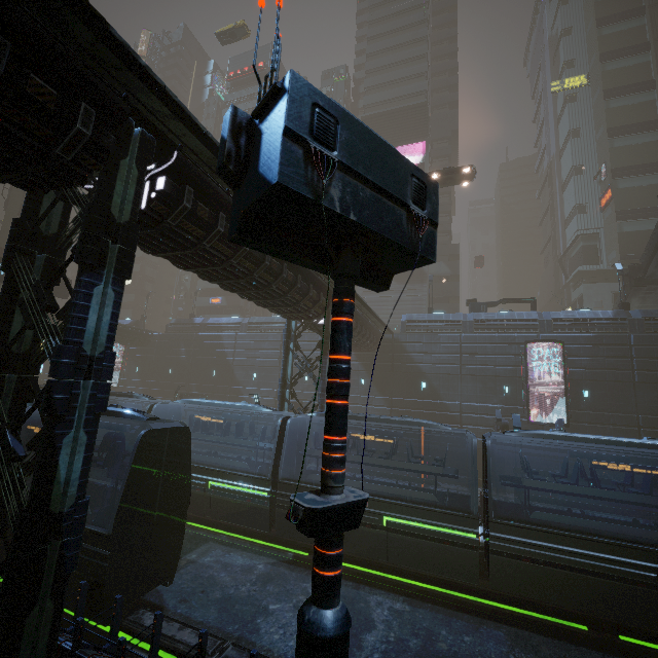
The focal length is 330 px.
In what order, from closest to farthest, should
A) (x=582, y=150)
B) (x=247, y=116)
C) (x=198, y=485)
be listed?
(x=247, y=116) → (x=198, y=485) → (x=582, y=150)

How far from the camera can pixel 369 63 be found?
161 feet

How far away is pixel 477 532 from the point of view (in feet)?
37.4

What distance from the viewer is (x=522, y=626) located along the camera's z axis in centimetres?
1095

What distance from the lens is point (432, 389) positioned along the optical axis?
29500 millimetres

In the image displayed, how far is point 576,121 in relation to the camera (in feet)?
157

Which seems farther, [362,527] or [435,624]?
[362,527]

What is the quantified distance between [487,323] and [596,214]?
1225 inches

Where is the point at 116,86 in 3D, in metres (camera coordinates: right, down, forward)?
(-4.44, -5.06, 6.88)

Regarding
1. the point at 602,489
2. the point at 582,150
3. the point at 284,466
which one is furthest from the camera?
the point at 582,150

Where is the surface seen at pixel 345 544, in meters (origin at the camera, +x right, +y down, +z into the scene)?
(0.67, 8.53, 13.03)

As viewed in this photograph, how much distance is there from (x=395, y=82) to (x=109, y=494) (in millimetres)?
56576

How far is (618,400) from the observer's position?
973 inches

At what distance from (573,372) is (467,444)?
9995mm

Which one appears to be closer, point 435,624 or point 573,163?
point 435,624

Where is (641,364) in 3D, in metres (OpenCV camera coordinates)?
(23.24, 2.64, 24.50)

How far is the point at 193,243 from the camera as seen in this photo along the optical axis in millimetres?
9867

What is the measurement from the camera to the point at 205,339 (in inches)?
1550

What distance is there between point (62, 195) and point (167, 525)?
379 inches

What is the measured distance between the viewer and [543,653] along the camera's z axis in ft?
32.3

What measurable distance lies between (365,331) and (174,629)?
66.3 feet

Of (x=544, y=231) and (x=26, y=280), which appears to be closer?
(x=26, y=280)

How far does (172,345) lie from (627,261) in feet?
188
